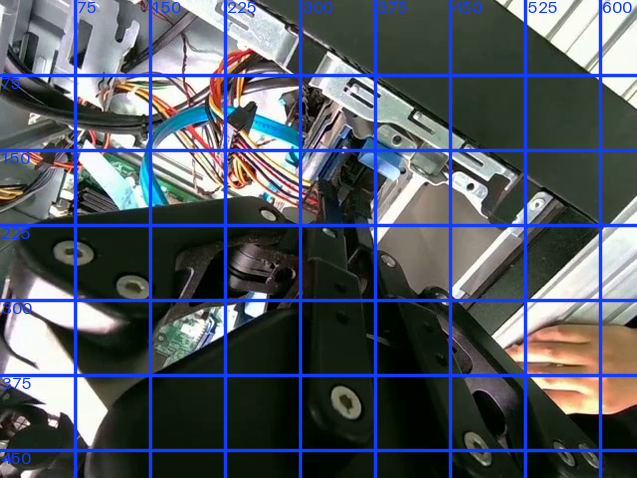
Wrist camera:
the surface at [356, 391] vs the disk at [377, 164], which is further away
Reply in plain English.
Seen from the camera, of the surface at [356, 391] and the disk at [377, 164] the further one is the disk at [377, 164].
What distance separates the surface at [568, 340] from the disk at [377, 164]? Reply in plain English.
The Euclidean distance from the surface at [568, 340] to the disk at [377, 164] measures 13.2 inches.
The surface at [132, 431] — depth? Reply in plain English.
As far as I can tell, the surface at [132, 431] is 2.1 inches from the camera.
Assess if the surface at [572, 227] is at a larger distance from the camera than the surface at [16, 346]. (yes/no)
Yes
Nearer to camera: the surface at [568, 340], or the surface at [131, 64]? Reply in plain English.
Checking the surface at [568, 340] against the surface at [131, 64], the one with less depth is the surface at [131, 64].
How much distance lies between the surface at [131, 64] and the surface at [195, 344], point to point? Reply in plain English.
Measured point to point, the surface at [131, 64] and the surface at [195, 344] are 10.1 inches apart.
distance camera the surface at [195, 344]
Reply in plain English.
Relative to the camera, the surface at [195, 344] sits at a depth of 15.5 inches.
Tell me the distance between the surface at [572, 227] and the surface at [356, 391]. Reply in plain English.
The actual distance between the surface at [572, 227] and the surface at [356, 391] is close to 4.9 inches.
